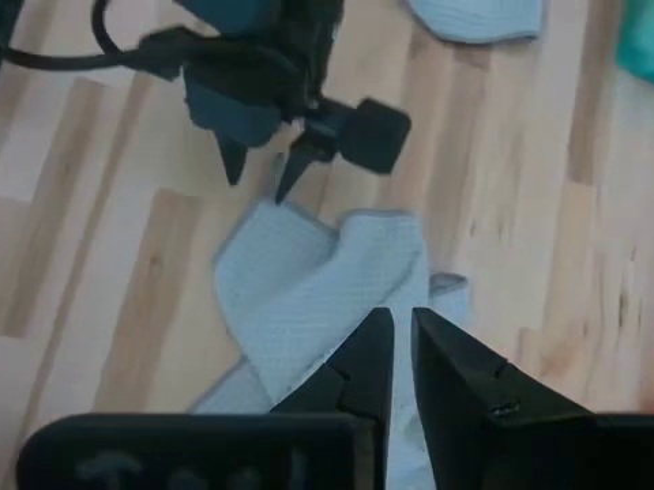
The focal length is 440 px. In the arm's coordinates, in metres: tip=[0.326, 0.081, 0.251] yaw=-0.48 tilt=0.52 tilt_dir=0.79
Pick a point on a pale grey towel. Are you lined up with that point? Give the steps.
Pale grey towel: at (318, 306)
Spot straight below the gripper: (320, 309)
Gap right in the image ≈ -0.001 m
Gap up in the image ≈ 0.003 m
Image right, in the arm's axes = (cos(yaw), sin(yaw)) = (cos(-0.48), sin(-0.48)) = (0.887, -0.462)
Image up, in the arm's axes = (-sin(yaw), cos(yaw)) = (0.462, 0.887)
Move = gap right × image right + gap up × image up = -0.001 × (0.887, -0.462) + 0.003 × (0.462, 0.887) = (0.000, 0.003) m
New position = tip + move = (0.326, 0.081) + (0.000, 0.003) = (0.326, 0.084) m
Length of the move = √(0.000² + 0.003²) = 0.003 m
Lined up (within 0.02 m)? 0.003 < 0.02, so yes
